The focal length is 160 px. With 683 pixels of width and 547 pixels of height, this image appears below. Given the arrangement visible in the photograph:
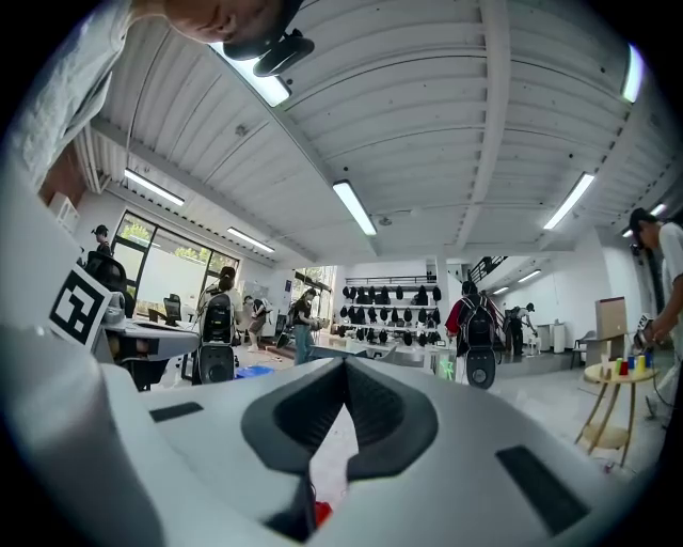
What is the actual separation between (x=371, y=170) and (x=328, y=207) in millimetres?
1030

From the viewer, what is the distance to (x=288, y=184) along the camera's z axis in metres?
2.11

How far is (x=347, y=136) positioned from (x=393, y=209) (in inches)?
55.62

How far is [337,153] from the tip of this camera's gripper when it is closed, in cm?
213.7

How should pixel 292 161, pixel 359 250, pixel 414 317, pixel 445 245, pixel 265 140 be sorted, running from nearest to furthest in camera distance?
pixel 265 140, pixel 292 161, pixel 414 317, pixel 445 245, pixel 359 250

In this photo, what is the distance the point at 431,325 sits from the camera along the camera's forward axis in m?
2.69

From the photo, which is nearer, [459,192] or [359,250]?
[459,192]

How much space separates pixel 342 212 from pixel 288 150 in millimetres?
1351

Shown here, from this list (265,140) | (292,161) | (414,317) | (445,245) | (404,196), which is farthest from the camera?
(445,245)

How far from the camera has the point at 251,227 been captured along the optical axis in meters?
2.94

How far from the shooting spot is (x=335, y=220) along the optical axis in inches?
117.18

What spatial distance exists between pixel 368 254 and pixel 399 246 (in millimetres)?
836

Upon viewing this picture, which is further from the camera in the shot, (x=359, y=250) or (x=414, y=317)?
(x=359, y=250)

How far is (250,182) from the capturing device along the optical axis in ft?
6.69

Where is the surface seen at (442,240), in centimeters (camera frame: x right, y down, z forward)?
(214.8, -83.9, 320.4)

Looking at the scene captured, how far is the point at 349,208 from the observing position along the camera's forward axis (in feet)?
6.74

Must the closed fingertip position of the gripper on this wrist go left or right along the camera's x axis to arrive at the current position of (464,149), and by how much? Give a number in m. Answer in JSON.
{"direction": "right", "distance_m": 1.332}

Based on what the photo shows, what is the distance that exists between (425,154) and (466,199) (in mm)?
1075

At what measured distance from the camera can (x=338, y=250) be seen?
4.28 meters

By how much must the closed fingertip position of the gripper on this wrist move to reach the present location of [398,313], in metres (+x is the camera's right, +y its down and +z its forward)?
(1.044, 0.618, 2.898)

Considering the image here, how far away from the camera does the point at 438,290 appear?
8.800 ft

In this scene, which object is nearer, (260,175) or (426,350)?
(260,175)

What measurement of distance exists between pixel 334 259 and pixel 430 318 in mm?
2904

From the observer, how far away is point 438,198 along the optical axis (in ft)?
6.83

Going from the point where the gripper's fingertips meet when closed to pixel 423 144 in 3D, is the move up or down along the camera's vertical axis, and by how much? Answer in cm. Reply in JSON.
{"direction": "up", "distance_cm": 150.9}

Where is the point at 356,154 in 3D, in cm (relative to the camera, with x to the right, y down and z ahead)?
(13.9, -144.7, 160.1)

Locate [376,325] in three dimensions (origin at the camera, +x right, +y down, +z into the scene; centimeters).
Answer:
(60.5, 90.1, 303.7)
